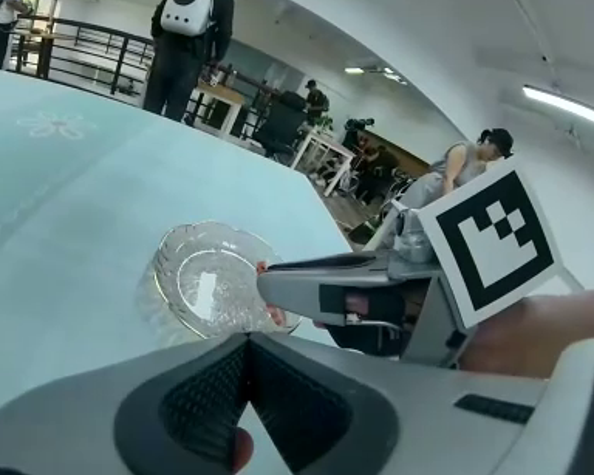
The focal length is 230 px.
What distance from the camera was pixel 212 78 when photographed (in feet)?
6.010

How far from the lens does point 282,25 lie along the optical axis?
332.6 centimetres

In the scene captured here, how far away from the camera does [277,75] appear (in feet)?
13.460

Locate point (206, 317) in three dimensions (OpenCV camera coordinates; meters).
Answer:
(-0.078, 0.073, 0.192)

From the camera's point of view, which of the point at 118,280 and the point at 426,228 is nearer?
the point at 426,228

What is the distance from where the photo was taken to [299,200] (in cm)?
57.5

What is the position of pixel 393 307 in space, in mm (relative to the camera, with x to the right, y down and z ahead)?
(57, 40, 135)

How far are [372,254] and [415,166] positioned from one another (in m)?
4.941

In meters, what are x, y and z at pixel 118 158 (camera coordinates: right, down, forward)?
(-0.286, -0.130, 0.296)

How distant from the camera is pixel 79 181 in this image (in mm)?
215

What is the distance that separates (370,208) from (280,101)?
257.9 centimetres

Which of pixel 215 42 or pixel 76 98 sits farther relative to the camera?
pixel 215 42

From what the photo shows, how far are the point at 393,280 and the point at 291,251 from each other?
25.5 centimetres

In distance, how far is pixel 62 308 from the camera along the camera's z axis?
0.396ft

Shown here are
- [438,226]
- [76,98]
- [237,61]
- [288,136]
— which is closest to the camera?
[438,226]

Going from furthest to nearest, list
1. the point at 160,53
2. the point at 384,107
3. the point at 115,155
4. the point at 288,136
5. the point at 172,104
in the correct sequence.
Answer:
the point at 384,107, the point at 288,136, the point at 172,104, the point at 160,53, the point at 115,155

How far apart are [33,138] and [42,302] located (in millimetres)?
315

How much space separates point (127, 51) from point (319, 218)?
11.596 ft

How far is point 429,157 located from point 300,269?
17.039ft

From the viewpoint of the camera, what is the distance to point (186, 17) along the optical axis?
105.0cm

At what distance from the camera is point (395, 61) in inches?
109.90

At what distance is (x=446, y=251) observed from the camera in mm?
108

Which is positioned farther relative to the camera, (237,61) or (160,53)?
(237,61)
